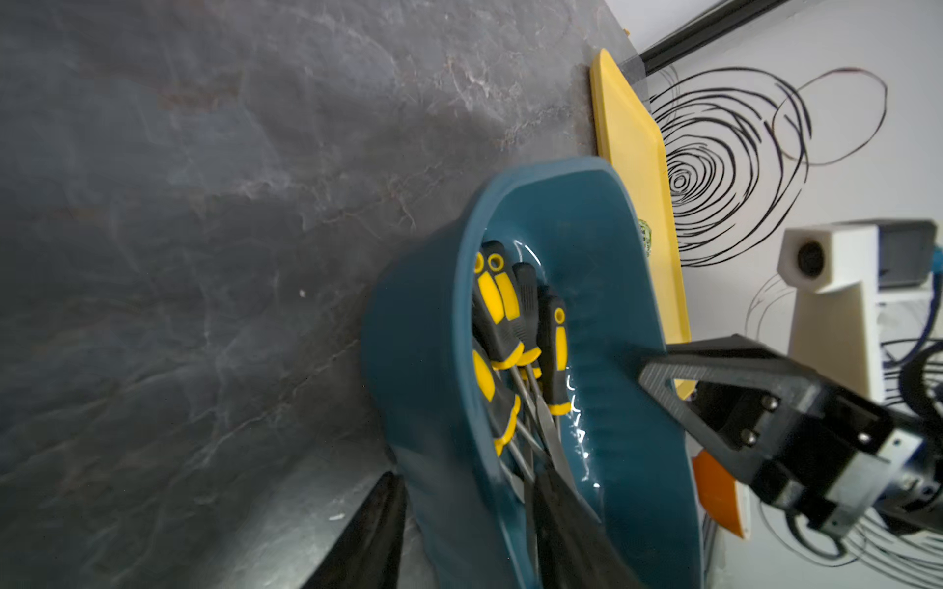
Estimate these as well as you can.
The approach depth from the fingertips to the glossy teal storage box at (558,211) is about 11.7 cm.
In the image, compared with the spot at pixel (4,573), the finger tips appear higher.
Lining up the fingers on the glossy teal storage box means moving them 4.9 cm to the right and 4.6 cm up.
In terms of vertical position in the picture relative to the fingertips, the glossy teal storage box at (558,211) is further up.
